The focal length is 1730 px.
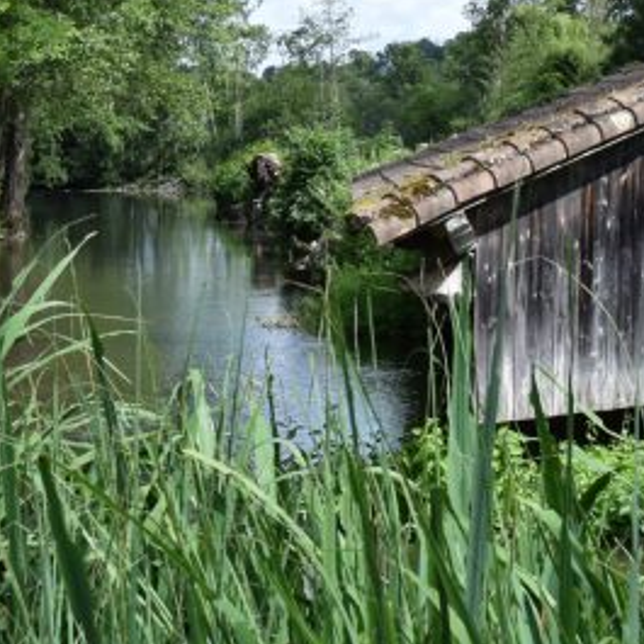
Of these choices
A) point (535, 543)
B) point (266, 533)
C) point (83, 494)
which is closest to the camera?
point (266, 533)

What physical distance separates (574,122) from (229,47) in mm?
29638

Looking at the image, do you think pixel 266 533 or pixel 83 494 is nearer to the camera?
pixel 266 533

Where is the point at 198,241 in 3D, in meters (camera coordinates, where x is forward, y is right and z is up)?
(35.60, -2.55, 1.65)

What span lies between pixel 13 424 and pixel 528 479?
2.70m

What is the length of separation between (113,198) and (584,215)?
1953 inches

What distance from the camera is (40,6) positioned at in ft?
93.5

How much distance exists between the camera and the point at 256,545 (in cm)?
183

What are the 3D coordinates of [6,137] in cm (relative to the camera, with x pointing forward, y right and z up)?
(3744, -692, 403)

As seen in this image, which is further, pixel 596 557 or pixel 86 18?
pixel 86 18

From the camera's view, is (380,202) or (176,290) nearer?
(380,202)

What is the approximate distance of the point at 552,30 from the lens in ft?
137

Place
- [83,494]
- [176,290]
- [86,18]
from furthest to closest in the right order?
[86,18]
[176,290]
[83,494]

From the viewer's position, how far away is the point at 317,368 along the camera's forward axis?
2.16m

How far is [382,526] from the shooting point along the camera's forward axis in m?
1.58

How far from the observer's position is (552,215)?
368 inches

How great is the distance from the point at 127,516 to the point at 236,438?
1.64 metres

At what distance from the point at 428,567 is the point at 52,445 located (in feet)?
2.10

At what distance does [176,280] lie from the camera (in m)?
25.3

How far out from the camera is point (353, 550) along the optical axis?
178cm

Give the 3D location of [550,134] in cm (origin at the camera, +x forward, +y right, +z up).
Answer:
(880, 115, 95)

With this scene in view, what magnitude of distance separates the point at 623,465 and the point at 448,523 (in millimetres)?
829

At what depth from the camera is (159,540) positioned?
56.1 inches
